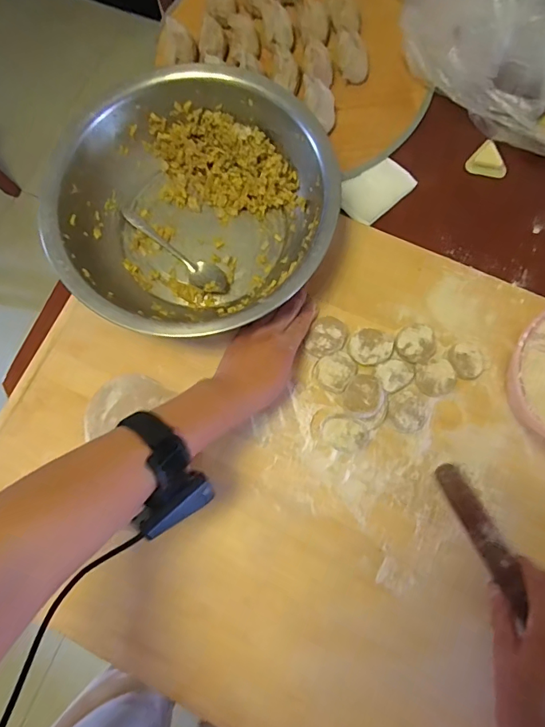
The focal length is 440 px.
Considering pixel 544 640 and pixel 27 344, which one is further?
pixel 27 344

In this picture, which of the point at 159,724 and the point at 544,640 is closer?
the point at 544,640

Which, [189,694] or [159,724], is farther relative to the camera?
[159,724]

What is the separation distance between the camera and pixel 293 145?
509 millimetres

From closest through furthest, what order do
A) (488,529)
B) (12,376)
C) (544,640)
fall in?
(544,640) < (488,529) < (12,376)

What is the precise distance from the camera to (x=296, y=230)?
528mm

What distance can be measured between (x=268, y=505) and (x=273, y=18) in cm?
63.7

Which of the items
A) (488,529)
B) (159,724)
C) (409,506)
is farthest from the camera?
(159,724)

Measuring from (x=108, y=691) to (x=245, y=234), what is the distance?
0.697m

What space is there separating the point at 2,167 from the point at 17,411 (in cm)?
142.8

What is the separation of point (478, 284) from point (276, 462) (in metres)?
0.309

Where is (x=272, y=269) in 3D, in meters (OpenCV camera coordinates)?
(0.000, -0.113, 0.532)

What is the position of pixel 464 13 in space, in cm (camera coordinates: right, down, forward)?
(23.0, -41.9, 53.0)

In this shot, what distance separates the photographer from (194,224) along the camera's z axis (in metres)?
0.547

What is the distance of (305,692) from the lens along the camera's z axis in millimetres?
432

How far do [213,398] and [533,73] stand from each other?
0.539 m

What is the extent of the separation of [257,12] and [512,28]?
1.167 feet

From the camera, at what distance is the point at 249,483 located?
0.479m

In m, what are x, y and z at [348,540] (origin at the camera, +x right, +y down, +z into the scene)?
(0.080, 0.184, 0.462)

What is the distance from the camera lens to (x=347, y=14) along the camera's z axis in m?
0.631

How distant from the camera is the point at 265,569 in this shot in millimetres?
457

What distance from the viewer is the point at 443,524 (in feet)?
1.510

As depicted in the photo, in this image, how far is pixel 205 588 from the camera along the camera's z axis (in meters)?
0.450
